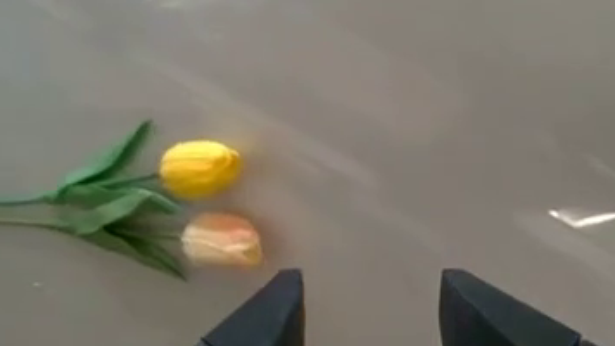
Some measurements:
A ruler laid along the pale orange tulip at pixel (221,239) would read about 48 millimeters.
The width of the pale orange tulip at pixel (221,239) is 29 millimeters.
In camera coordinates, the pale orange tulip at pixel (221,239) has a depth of 318 millimeters.
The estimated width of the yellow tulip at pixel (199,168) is 33 millimeters.
